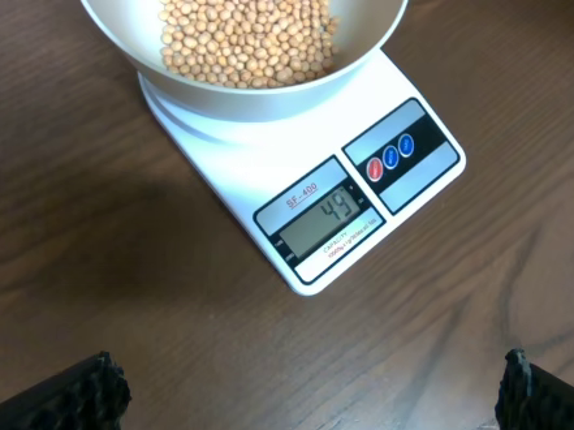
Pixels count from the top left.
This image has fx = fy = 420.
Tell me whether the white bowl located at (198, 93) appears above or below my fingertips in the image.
The white bowl located at (198, 93) appears above the fingertips in the image.
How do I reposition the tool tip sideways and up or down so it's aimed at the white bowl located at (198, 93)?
Just 0.053 metres to the left and 0.046 metres up.
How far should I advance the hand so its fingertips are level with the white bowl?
Approximately 0.130 metres.
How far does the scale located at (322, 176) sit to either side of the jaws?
Roughly 0.004 metres to the right.
